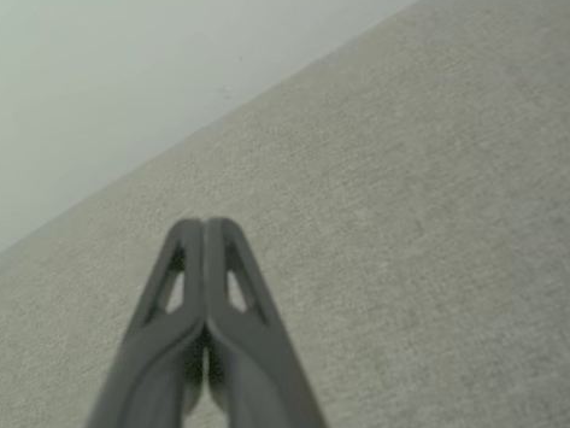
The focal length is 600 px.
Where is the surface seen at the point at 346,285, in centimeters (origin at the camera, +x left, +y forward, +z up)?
(-2.5, 25.5, -3.0)

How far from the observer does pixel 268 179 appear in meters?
0.348

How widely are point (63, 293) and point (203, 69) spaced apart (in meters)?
0.339

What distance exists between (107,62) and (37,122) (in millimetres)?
119

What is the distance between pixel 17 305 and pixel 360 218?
27.5 centimetres

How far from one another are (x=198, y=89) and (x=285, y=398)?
0.617m

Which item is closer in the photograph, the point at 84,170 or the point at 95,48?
the point at 95,48

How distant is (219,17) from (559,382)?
514 millimetres

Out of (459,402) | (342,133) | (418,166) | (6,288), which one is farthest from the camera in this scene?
(6,288)

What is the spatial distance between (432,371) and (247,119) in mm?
268

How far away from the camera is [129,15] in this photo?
600mm

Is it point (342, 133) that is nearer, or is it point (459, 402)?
point (459, 402)

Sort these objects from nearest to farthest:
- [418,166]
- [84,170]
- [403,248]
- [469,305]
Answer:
[469,305] → [403,248] → [418,166] → [84,170]

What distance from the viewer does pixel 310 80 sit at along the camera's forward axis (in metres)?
0.431

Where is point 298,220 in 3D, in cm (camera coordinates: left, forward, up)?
(-0.6, 30.3, -0.3)

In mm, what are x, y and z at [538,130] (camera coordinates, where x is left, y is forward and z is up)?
(-104, 262, 35)

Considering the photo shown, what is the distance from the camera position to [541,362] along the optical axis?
0.639ft

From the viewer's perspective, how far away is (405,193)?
0.275m

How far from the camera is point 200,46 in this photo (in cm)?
62.5

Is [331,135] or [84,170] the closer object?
[331,135]

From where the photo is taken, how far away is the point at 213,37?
621 mm

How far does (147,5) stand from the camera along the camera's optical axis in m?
0.596

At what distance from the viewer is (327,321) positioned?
0.246 m
